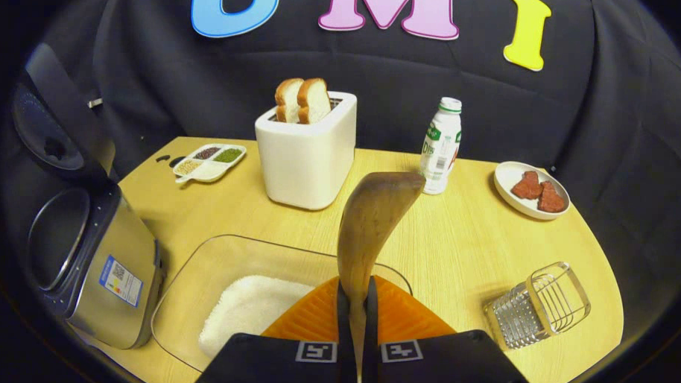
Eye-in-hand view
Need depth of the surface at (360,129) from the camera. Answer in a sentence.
From the viewpoint of this photo, the surface at (360,129) is 25.3 in away.
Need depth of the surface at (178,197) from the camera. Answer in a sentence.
From the viewpoint of this photo, the surface at (178,197) is 16.9 in away.
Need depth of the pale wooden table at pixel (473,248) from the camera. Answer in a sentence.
From the viewpoint of this photo, the pale wooden table at pixel (473,248) is 12.7 in away.
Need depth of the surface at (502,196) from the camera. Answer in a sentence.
From the viewpoint of this photo, the surface at (502,196) is 16.0 in away.
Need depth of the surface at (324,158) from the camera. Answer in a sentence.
From the viewpoint of this photo, the surface at (324,158) is 13.7 in away.
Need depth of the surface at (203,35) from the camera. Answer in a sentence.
From the viewpoint of this photo, the surface at (203,35) is 18.0 in away.
